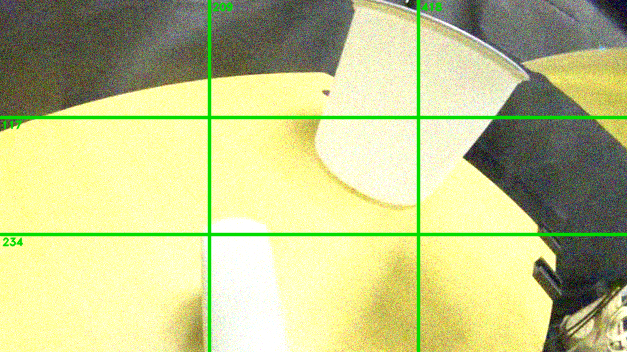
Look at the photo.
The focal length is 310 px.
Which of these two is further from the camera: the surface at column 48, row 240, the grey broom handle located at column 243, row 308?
the surface at column 48, row 240
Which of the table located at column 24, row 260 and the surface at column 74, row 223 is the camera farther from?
the surface at column 74, row 223
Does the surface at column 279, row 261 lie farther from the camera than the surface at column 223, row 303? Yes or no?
yes
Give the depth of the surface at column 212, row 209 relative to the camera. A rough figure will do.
about 24 cm
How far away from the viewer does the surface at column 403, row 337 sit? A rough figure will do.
about 20 cm
